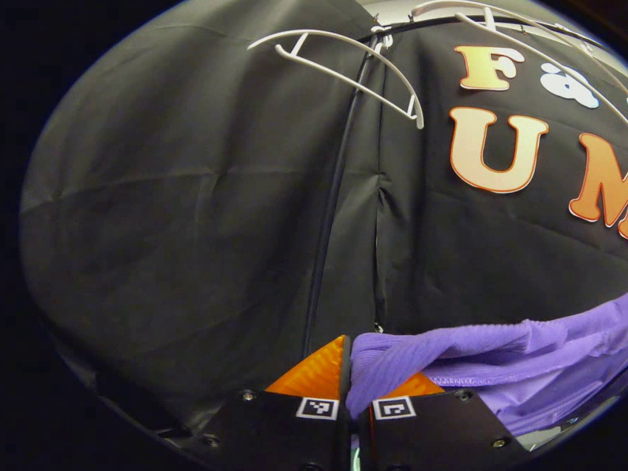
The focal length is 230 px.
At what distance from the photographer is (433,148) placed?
67.0 cm

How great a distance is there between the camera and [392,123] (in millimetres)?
781

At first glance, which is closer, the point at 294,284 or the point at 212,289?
the point at 212,289

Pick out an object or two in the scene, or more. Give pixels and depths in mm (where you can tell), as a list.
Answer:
- black cloth wall (187, 209): 389 mm
- dark rail (429, 22)
- purple jacket (528, 362)
- dark pole (329, 216): 373 mm
- bare white hanger (358, 63)

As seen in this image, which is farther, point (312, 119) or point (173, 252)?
point (312, 119)

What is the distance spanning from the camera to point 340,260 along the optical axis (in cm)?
77.6

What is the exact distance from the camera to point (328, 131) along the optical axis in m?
0.61

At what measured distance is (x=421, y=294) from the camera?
77.9cm

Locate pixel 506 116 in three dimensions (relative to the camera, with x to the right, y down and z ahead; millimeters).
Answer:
(561, -427, 409)

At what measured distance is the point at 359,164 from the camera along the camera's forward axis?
784 millimetres

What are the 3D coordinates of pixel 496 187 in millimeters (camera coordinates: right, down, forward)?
(532, -167, 501)

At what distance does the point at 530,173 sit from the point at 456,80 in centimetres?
47.3

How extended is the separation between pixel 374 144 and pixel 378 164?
9.5 cm

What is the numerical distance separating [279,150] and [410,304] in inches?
31.22

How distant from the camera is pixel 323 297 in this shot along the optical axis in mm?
751

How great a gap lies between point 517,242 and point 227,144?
81.5 centimetres

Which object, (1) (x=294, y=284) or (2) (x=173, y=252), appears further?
(1) (x=294, y=284)

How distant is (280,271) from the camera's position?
0.60 m
